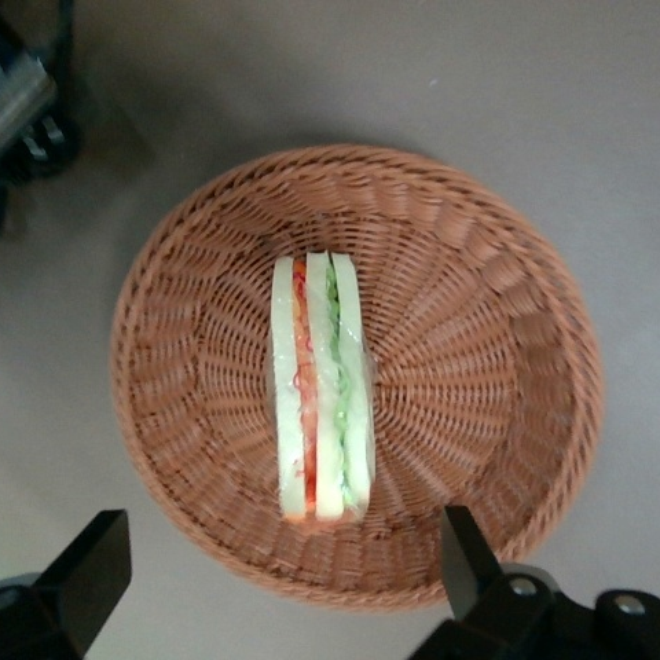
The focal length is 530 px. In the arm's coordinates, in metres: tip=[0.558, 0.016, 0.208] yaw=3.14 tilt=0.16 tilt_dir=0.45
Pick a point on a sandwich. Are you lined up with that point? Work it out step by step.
Sandwich: pixel (318, 406)
Going straight down, the gripper lands at: (369, 379)
Error right in the picture: about -0.025 m
Error up in the picture: about -0.010 m
Picture right, in the arm's axes = (cos(yaw), sin(yaw)) = (cos(3.14), sin(3.14)) = (-1.000, 0.002)
Picture up, in the arm's axes = (-sin(yaw), cos(yaw)) = (-0.002, -1.000)
Move = error right * picture right + error up * picture up = -0.025 * (-1.000, 0.002) + (-0.010) * (-0.002, -1.000) = (0.025, 0.010) m
New position = tip + move = (0.558, 0.016) + (0.025, 0.010) = (0.583, 0.026) m
Distance to move = sqrt(0.025^2 + 0.010^2) = 0.027 m
Lined up (within 0.02 m)? 0.027 >= 0.02, so no
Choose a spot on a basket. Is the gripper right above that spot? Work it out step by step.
Basket: pixel (492, 277)
Going straight down, the gripper lands at: (369, 379)
Error right in the picture: about 0.068 m
Error up in the picture: about 0.047 m
Picture right, in the arm's axes = (cos(yaw), sin(yaw)) = (cos(3.14), sin(3.14)) = (-1.000, 0.002)
Picture up, in the arm's axes = (-sin(yaw), cos(yaw)) = (-0.002, -1.000)
Move = error right * picture right + error up * picture up = 0.068 * (-1.000, 0.002) + 0.047 * (-0.002, -1.000) = (-0.068, -0.047) m
New position = tip + move = (0.558, 0.016) + (-0.068, -0.047) = (0.490, -0.031) m
Distance to move = sqrt((-0.068)^2 + (-0.047)^2) = 0.083 m
Lined up (within 0.02 m)? 0.083 >= 0.02, so no
